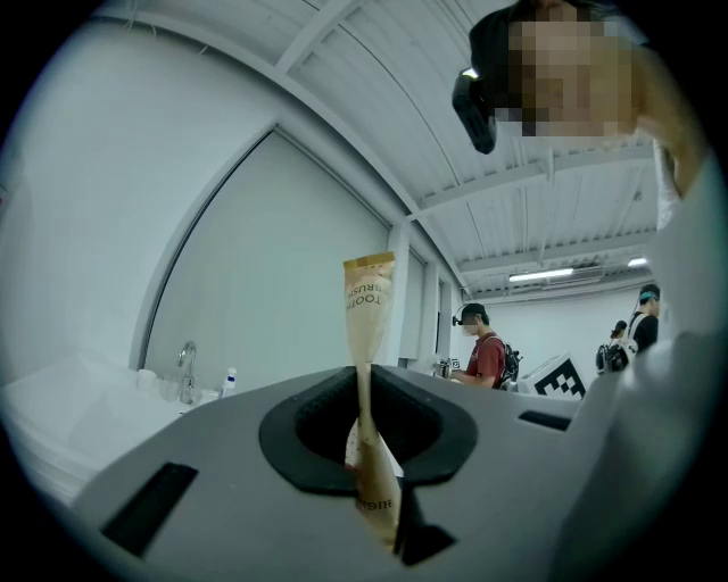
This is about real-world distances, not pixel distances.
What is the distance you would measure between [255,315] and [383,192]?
1.542 meters

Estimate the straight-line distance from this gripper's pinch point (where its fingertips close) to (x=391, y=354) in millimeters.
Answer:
1406

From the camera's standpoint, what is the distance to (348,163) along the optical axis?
1.233 m

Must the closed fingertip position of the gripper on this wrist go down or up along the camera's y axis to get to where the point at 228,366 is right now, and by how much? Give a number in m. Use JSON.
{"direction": "down", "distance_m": 0.331}

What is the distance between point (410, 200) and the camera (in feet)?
5.321

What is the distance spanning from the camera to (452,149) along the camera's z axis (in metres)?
1.171

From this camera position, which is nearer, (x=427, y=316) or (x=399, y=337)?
(x=399, y=337)

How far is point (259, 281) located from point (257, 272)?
0.170 ft

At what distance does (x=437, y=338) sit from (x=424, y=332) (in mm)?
743

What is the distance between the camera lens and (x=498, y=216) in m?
1.704

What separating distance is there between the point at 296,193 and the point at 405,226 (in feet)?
4.058

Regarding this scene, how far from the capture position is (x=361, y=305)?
0.375ft

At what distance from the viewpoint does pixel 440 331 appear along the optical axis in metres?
2.700

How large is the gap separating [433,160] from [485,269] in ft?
6.831

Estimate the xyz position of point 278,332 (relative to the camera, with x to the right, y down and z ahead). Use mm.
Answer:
(-473, 249, 894)

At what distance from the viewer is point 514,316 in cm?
305.3

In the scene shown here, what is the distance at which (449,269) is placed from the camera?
2931mm

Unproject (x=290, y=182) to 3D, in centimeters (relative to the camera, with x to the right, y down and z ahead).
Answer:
(-50.1, -74.4, 103.9)

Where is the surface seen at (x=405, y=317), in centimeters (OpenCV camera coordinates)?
(50.6, 34.5, 195.6)

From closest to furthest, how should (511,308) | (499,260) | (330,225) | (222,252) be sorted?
(222,252), (330,225), (499,260), (511,308)

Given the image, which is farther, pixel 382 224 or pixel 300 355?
pixel 382 224

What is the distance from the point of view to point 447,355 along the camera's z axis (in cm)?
249.8

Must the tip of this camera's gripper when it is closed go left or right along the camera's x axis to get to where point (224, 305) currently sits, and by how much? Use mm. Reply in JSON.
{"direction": "left", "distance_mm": 682}

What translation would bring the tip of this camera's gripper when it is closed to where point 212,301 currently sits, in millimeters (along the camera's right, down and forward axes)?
(-724, 11, 554)

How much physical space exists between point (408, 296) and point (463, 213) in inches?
48.99

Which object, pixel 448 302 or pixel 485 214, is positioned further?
pixel 448 302

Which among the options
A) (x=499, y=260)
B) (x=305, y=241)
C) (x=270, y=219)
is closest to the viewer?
(x=270, y=219)
